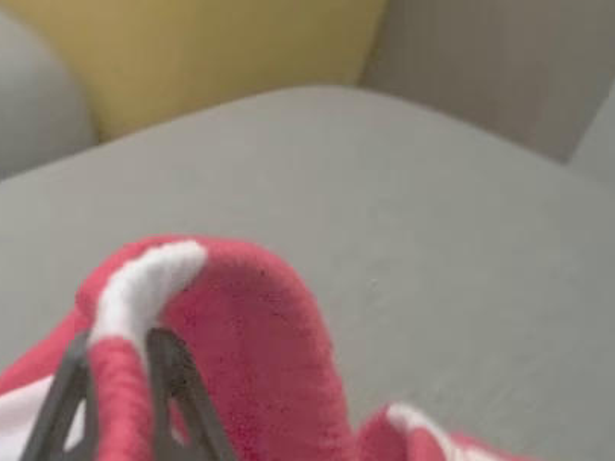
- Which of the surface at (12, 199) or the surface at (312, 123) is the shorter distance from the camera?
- The surface at (12, 199) is closer to the camera.
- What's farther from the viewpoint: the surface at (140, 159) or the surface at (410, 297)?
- Probably the surface at (140, 159).
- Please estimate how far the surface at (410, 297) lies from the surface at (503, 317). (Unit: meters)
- Roughly 0.043 metres in a straight line.
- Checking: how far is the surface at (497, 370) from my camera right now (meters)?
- 0.328 metres, roughly.
